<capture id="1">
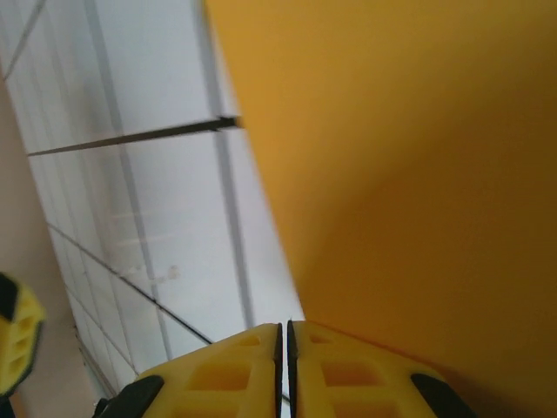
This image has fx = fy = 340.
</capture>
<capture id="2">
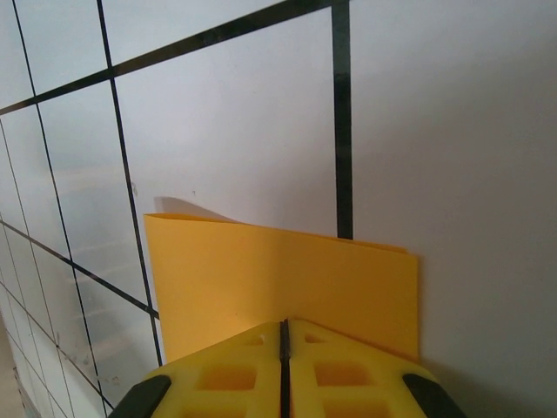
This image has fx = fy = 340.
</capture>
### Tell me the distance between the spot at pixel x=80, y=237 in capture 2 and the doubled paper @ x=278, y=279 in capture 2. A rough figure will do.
approximately 155 mm

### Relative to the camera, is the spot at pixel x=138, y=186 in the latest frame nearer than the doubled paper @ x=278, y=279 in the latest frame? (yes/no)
no

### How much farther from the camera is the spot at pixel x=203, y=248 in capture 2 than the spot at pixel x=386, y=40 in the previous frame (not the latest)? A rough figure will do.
47 mm

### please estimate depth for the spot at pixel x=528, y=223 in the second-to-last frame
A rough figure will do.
approximately 54 mm

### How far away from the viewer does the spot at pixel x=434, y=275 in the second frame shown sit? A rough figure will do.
approximately 64 mm

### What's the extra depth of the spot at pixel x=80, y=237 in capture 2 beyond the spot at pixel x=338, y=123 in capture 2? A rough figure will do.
approximately 125 mm

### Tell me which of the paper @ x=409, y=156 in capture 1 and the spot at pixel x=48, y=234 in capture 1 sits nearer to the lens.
the paper @ x=409, y=156 in capture 1

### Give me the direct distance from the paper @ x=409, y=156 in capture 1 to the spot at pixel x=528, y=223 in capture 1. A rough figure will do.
approximately 22 mm

